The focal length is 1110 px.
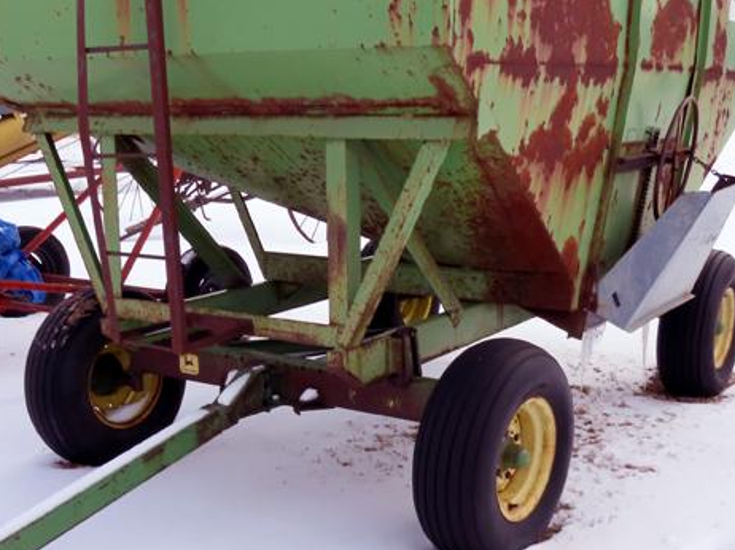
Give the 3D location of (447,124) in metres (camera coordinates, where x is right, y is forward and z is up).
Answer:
(0.22, 3.07, 0.41)

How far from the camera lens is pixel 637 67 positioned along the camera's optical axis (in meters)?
3.94

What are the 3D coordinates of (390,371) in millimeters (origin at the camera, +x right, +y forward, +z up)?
(75, 3576, -312)

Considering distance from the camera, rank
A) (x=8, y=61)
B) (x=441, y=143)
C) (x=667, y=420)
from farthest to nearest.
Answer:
(x=667, y=420)
(x=8, y=61)
(x=441, y=143)

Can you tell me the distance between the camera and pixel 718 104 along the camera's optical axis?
506cm

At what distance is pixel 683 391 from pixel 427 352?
6.35ft

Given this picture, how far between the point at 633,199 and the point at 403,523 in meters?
1.58

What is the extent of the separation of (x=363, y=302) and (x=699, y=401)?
2563mm

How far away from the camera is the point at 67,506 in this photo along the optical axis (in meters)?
2.97

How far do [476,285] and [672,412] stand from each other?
1.44 m

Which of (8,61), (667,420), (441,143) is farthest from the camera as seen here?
(667,420)

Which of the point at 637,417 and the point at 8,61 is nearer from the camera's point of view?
the point at 8,61

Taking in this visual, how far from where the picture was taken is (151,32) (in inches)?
124

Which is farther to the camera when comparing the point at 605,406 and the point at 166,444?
the point at 605,406

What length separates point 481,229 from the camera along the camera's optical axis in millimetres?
3812

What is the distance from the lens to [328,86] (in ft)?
10.4

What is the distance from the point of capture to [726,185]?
4.43 meters

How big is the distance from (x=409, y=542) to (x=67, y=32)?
197cm

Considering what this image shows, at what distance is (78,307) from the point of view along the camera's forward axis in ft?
14.3

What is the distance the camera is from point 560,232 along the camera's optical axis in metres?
3.80

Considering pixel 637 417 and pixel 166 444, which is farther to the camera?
pixel 637 417

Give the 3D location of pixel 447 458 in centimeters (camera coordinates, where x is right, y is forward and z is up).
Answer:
(24, 328, -55)

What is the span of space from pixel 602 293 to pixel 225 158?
1483 mm
